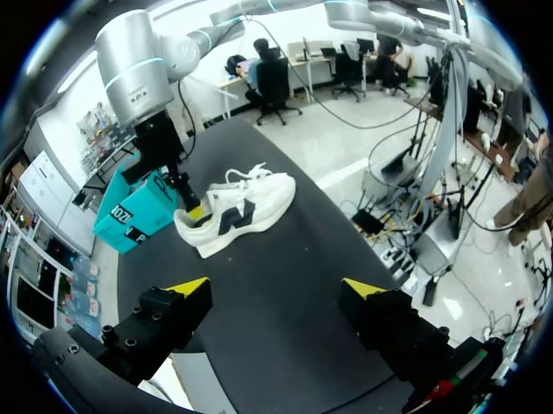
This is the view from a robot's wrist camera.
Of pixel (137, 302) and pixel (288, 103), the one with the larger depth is pixel (288, 103).
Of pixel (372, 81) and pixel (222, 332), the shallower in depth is pixel (222, 332).
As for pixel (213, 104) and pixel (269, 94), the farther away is pixel (213, 104).
